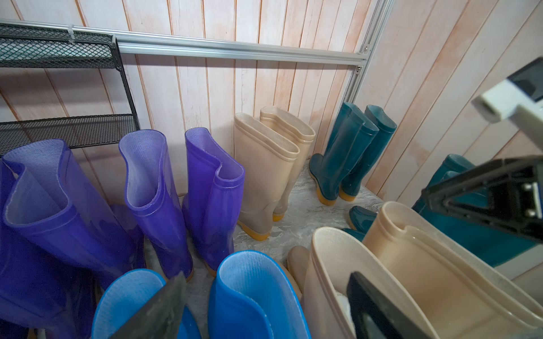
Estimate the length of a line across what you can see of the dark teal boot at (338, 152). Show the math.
True span ~ 25.1 cm
Endpoints: (317, 187), (362, 113)
Apparent span = sqrt((362 - 317)**2 + (187 - 113)**2) = 87 px
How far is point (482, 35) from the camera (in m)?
0.458
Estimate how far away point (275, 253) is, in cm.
46.0
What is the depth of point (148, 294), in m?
0.147
